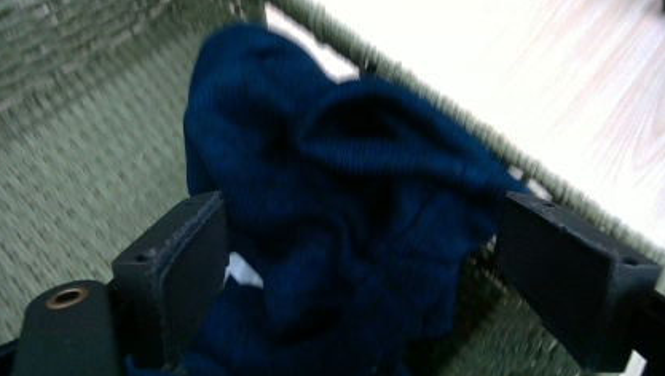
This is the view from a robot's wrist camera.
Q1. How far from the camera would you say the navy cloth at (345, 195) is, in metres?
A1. Approximately 0.151 m.

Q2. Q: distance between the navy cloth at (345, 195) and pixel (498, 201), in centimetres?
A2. Approximately 6.1 cm.

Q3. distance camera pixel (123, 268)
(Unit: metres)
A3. Approximately 0.061 m.

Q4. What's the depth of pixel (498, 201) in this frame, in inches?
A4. Approximately 4.7 in.

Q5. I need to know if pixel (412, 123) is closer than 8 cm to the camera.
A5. No.

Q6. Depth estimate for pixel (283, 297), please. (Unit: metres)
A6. Approximately 0.152 m.

